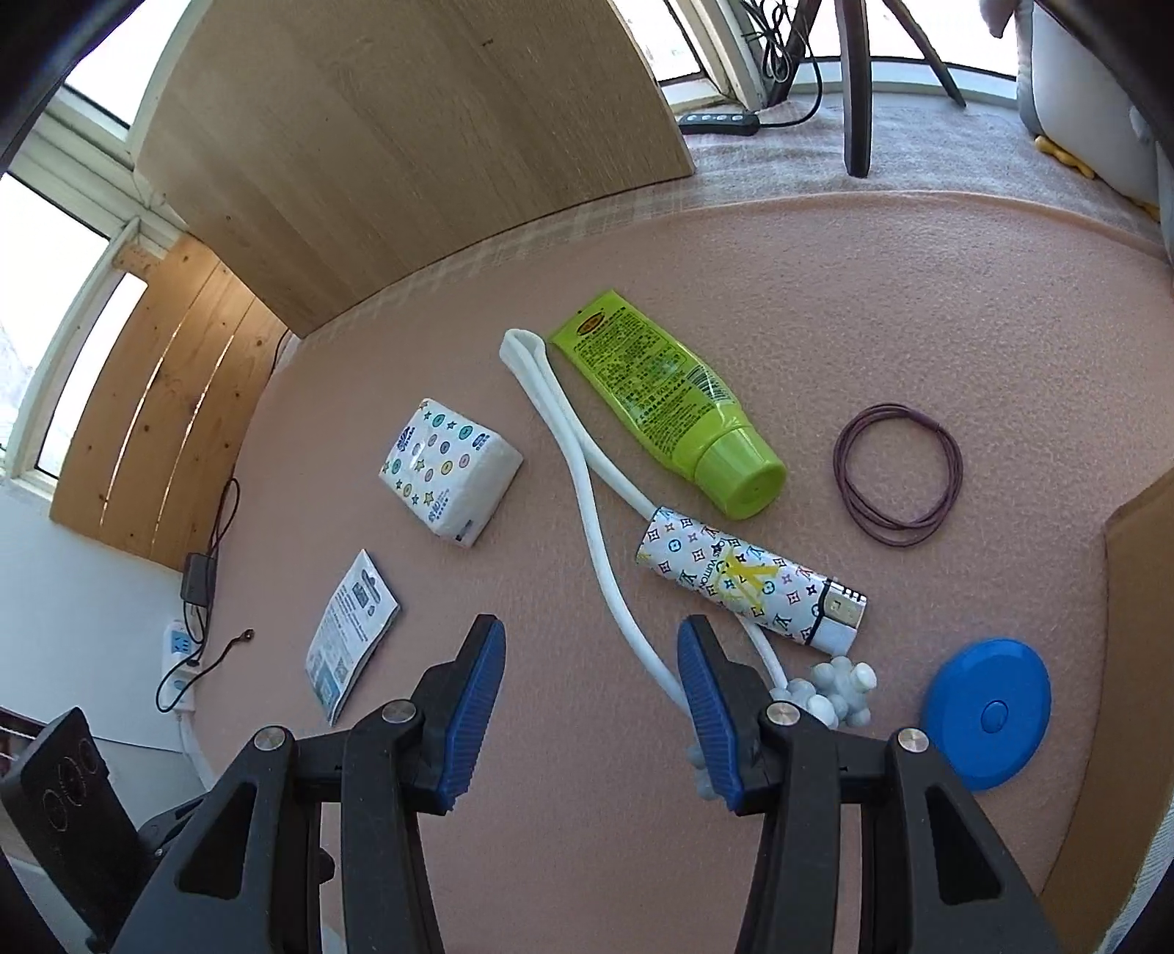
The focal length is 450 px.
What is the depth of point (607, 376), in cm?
19.8
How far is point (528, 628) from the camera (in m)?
0.19
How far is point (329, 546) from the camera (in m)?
0.29
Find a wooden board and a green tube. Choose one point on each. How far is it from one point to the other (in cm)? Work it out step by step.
Wooden board: at (352, 166), depth ≈ 26.5 cm
Green tube: at (666, 395), depth ≈ 17.8 cm
Gap in the image plane ≈ 34.1 cm
Depth gap = 26.5 - 17.8 = 8.7 cm
Distance = √(gap in the image plane² + depth gap²) = √(34.1² + 8.7²) = 35.2 cm
